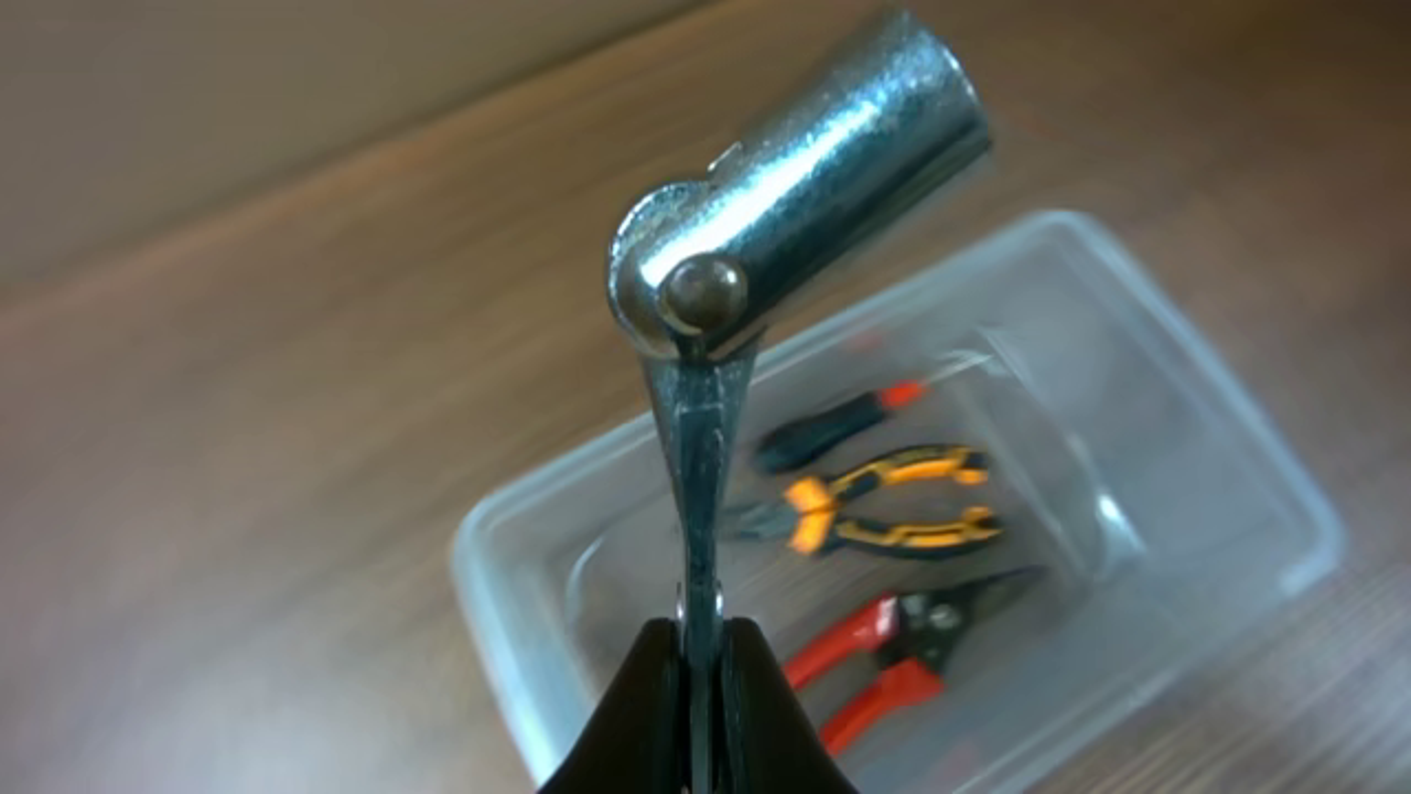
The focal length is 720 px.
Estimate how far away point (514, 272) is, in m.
0.418
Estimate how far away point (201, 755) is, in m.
0.330
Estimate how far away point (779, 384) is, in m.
0.400
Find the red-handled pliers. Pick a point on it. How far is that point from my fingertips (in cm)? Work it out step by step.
Where the fingertips would meet: at (699, 653), depth ≈ 9.5 cm
Red-handled pliers: at (909, 627), depth ≈ 34.3 cm
Forward = object depth - fingertip depth = 34.3 - 9.5 = 24.8 cm
Right of the fingertips ≈ 9.8 cm
Down from the fingertips ≈ 7.6 cm
Distance = sqrt(forward^2 + right^2 + down^2) = sqrt(24.8^2 + 9.8^2 + 7.6^2) = 27.7 cm
